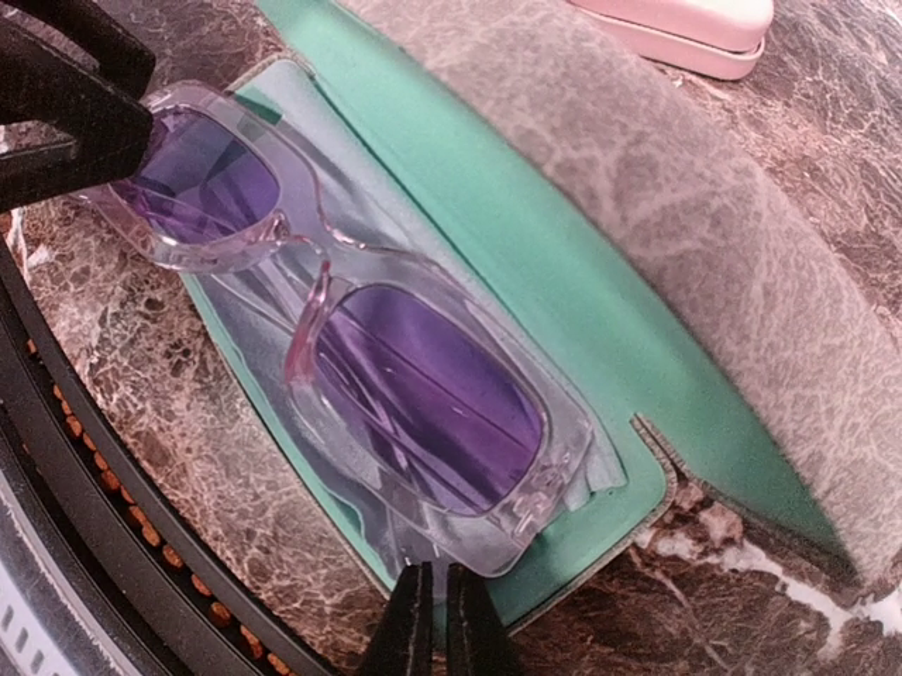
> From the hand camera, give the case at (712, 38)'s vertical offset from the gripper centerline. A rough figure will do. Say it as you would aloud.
Twelve centimetres up.
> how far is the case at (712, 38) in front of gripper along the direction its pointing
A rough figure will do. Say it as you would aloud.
Seven centimetres.
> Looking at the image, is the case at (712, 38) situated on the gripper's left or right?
Right.
